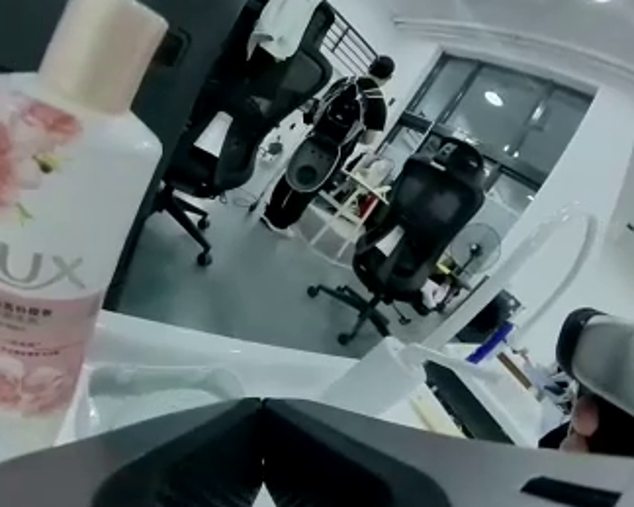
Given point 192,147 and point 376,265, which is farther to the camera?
point 376,265

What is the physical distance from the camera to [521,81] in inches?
185.61

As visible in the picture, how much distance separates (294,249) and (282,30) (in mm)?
1722

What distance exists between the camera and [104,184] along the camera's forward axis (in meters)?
0.076

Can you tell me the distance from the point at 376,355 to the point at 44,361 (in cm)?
25.7

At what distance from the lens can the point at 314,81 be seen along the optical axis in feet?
3.295

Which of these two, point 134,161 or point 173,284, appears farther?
point 173,284

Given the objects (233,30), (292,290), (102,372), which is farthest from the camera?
(292,290)

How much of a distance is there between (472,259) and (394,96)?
4018mm

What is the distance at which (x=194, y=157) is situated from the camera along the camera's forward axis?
992 mm

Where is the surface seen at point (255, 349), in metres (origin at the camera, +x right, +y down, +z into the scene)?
(-0.059, 0.096, 0.280)

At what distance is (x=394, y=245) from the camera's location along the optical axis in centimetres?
149.7

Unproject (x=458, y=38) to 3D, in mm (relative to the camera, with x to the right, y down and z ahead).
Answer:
(3062, -4370, 5149)

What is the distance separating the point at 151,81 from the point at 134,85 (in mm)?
324

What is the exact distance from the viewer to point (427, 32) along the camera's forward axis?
5.539 metres

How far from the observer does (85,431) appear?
0.132m

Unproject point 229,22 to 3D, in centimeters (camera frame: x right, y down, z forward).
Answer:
(-11.5, -33.9, 35.2)

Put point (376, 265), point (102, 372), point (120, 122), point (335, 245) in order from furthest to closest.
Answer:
1. point (335, 245)
2. point (376, 265)
3. point (102, 372)
4. point (120, 122)

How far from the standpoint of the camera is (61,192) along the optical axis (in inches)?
2.60

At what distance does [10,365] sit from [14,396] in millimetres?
31

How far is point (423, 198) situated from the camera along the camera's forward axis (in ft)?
4.689
